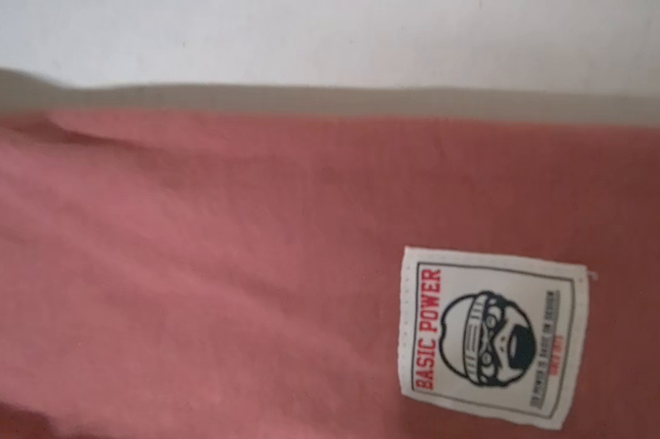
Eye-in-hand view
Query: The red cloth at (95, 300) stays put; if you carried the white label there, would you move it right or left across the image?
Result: left
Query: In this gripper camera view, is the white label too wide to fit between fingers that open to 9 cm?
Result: Nope.
